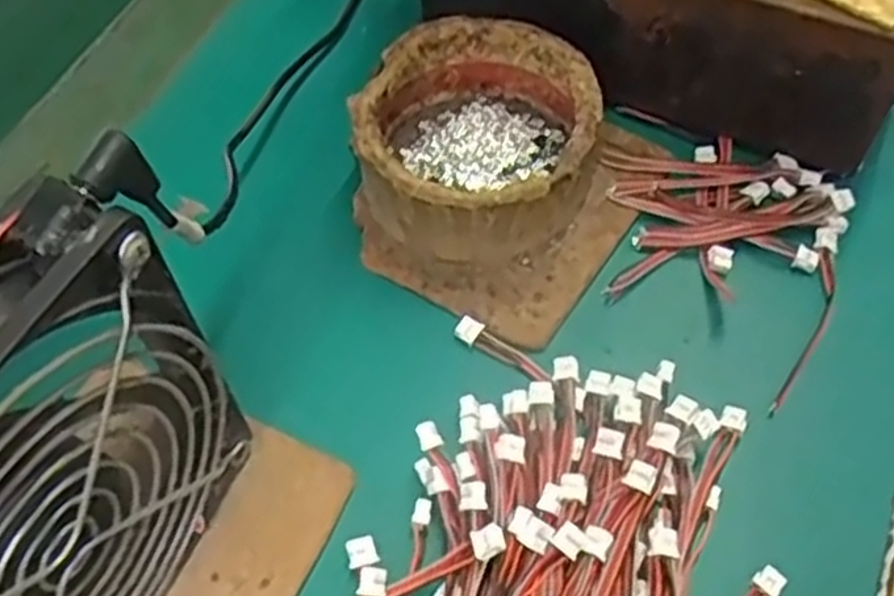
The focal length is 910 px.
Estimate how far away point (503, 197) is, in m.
0.306
